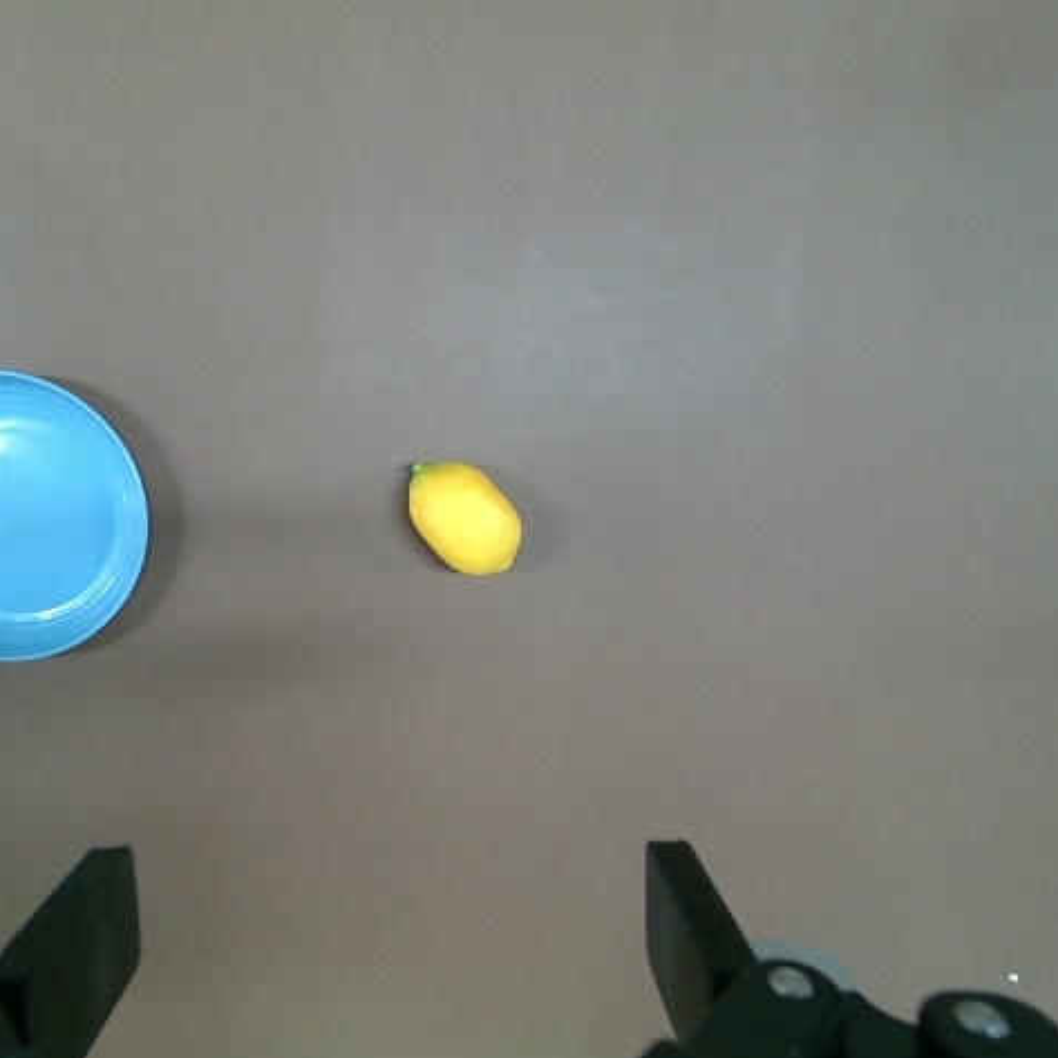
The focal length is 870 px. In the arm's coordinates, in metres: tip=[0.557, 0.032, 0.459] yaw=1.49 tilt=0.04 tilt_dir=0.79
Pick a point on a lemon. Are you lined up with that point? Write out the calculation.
Lemon: pixel (461, 515)
Where the gripper would land: (410, 531)
Offset right in the image: about 0.035 m
Offset up in the image: about 0.018 m
Image right, in the arm's axes = (cos(yaw), sin(yaw)) = (cos(1.49), sin(1.49)) = (0.081, 0.997)
Image up, in the arm's axes = (-sin(yaw), cos(yaw)) = (-0.997, 0.081)
Move = offset right * image right + offset up * image up = 0.035 * (0.081, 0.997) + 0.018 * (-0.997, 0.081) = (-0.015, 0.036) m
Target = tip + move = (0.557, 0.032) + (-0.015, 0.036) = (0.542, 0.068) m
Length of the move = sqrt((-0.015)^2 + 0.036^2) = 0.039 m
Lined up (within 0.02 m)? 0.039 >= 0.02, so no
